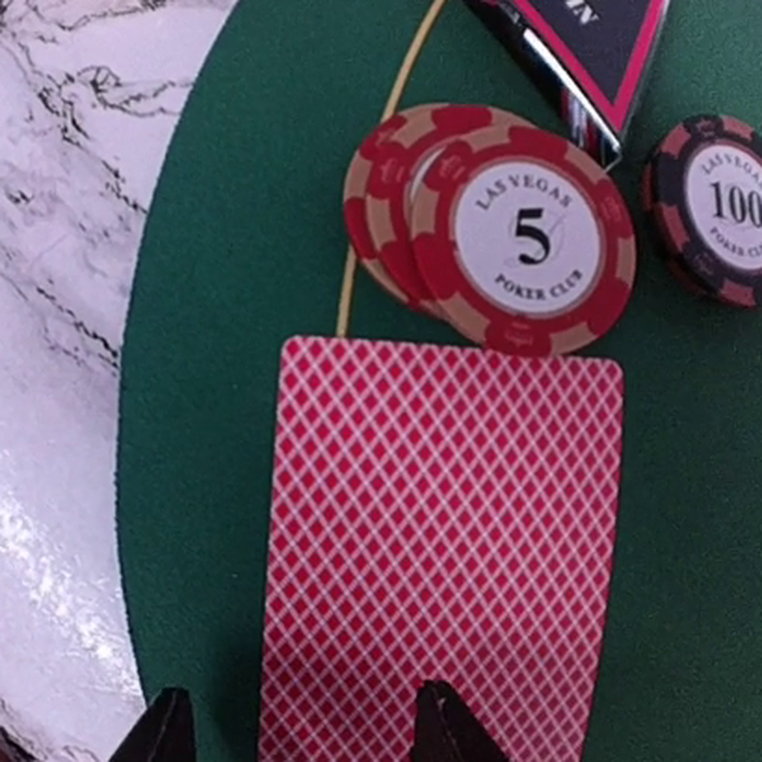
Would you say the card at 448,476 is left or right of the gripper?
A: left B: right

B

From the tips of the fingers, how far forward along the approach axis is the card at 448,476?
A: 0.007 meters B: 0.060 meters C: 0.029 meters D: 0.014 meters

C

